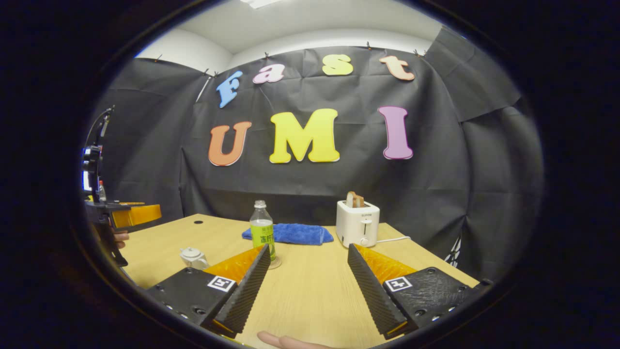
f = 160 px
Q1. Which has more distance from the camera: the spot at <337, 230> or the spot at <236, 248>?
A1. the spot at <337, 230>

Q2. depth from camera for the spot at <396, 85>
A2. around 0.652m

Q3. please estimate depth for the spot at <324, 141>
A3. around 0.731m

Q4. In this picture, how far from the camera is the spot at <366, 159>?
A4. around 0.667m

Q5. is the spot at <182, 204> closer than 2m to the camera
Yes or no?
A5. yes

